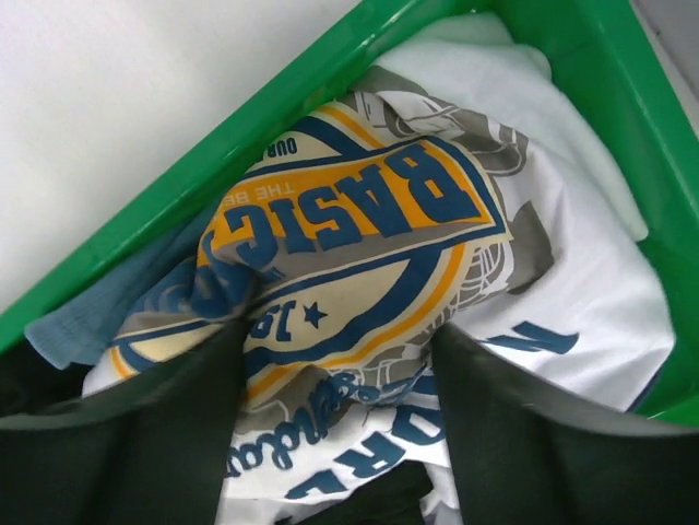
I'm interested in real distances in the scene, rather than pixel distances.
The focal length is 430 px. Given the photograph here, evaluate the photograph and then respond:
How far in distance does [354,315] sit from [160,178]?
8.4 cm

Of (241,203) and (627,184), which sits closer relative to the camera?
(241,203)

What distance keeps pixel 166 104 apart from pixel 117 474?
180mm

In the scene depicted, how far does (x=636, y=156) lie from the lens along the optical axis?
0.150 m

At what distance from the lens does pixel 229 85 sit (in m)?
0.192

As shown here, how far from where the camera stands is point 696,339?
0.637ft

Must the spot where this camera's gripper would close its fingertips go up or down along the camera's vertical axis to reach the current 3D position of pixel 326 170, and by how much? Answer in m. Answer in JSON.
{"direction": "up", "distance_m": 0.050}

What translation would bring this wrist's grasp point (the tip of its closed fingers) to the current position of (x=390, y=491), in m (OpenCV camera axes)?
(0.021, 0.077, 0.035)

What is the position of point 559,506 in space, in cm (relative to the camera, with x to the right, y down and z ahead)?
(3.2, 3.6, 6.4)

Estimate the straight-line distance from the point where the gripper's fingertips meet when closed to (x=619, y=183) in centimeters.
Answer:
11.4

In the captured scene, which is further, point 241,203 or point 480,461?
point 241,203

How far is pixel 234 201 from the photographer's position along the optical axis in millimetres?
135

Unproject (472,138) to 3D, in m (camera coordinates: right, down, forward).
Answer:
(0.039, -0.040, 0.134)

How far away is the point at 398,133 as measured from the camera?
136 mm

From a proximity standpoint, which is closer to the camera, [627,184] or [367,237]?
[367,237]

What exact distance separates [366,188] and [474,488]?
8.3 centimetres

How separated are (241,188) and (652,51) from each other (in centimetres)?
13.3

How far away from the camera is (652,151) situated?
141mm

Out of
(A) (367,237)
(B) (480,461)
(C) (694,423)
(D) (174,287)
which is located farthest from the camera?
(C) (694,423)

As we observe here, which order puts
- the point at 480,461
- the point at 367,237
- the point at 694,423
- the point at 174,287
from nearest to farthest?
the point at 480,461 → the point at 367,237 → the point at 174,287 → the point at 694,423

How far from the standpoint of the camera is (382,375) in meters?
0.122

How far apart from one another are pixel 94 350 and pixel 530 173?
16.3 centimetres

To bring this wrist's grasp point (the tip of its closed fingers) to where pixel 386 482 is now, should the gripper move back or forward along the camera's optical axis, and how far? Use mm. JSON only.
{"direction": "forward", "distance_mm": 33}

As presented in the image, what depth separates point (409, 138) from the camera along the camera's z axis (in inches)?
5.34

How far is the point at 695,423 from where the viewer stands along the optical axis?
0.702 feet

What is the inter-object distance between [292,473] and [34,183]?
197mm

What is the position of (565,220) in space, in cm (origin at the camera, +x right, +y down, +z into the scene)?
(6.5, -1.4, 12.8)
